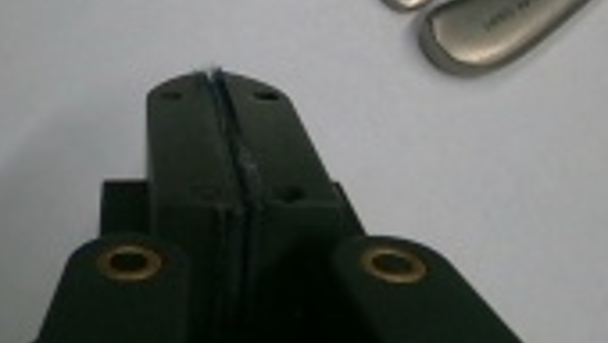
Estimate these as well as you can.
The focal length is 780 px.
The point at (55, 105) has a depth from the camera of 14 cm.
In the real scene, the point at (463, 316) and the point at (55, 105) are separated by 10 cm, point to point.
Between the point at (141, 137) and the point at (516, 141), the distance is 8 cm.
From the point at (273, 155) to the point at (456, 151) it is 9 cm.
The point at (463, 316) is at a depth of 7 cm.
